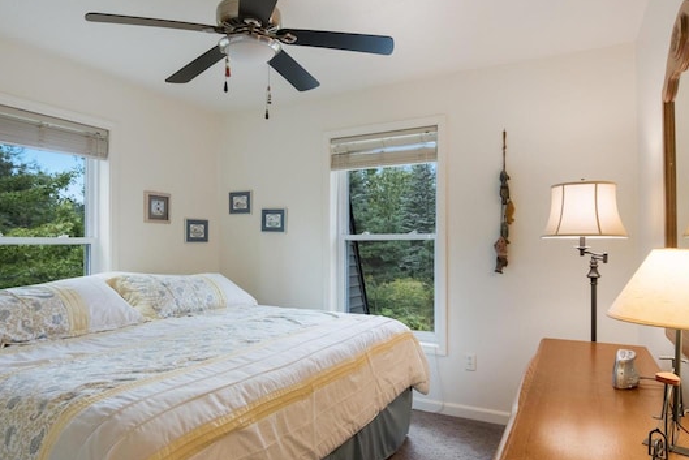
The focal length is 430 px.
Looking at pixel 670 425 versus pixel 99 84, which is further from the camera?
pixel 99 84

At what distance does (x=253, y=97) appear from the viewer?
145 inches

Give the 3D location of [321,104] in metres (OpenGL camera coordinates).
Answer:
(-0.20, 1.07, -3.70)

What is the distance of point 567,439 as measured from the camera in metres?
0.98

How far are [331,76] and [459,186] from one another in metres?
1.25

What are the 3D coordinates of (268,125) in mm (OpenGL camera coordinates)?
(-689, 949, -3952)

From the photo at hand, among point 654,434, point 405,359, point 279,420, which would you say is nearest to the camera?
point 654,434

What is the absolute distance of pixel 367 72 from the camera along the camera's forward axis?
3.16 metres

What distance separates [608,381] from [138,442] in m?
1.47

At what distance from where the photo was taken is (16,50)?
272 cm

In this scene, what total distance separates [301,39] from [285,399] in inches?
62.9

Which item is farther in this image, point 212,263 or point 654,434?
point 212,263

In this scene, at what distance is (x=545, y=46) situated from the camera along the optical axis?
2725 mm

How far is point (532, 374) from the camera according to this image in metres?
1.52

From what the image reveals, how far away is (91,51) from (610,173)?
11.2ft

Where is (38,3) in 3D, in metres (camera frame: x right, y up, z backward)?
(-1.60, 1.18, -2.30)

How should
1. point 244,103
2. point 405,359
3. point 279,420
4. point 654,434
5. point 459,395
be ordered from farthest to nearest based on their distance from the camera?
point 244,103
point 459,395
point 405,359
point 279,420
point 654,434

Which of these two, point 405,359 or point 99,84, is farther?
point 99,84

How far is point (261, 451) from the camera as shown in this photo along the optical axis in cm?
142

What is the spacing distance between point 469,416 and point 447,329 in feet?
2.07

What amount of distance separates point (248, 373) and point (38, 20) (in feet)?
7.71

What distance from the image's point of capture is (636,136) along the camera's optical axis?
2.61 m

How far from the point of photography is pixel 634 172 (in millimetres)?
2615
